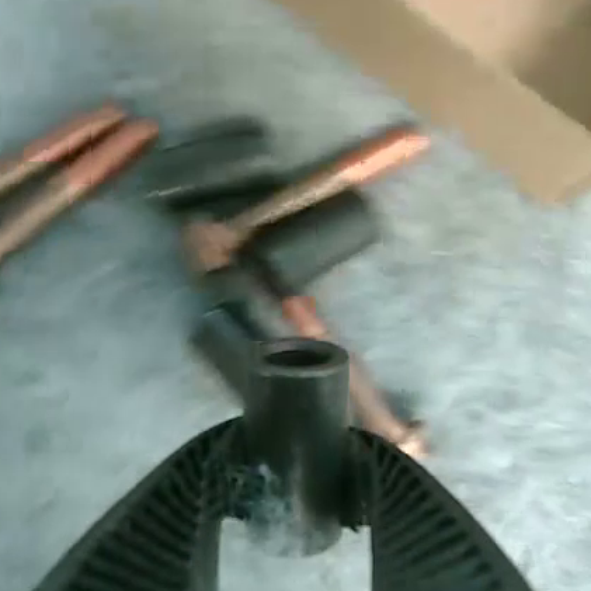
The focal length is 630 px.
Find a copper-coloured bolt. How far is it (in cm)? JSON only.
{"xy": [211, 242], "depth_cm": 17.1}
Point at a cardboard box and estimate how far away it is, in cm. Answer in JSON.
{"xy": [558, 76], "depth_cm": 18.5}
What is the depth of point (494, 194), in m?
0.186
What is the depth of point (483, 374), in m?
0.184
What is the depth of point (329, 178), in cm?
17.7
